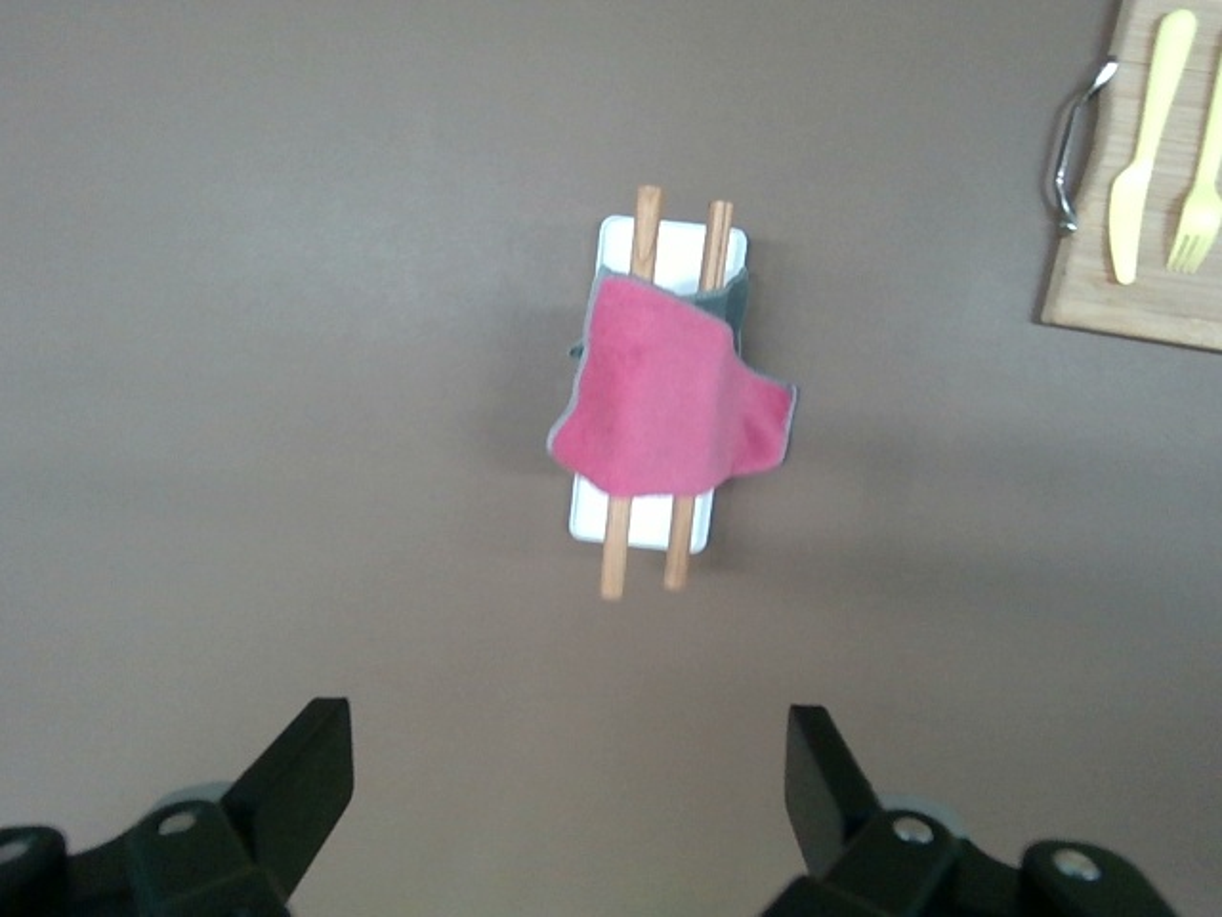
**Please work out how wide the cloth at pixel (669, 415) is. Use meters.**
0.113 meters

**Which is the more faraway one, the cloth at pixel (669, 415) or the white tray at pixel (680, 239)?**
The white tray

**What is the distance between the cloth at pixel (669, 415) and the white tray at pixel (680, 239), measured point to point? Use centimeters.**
16.0 centimeters

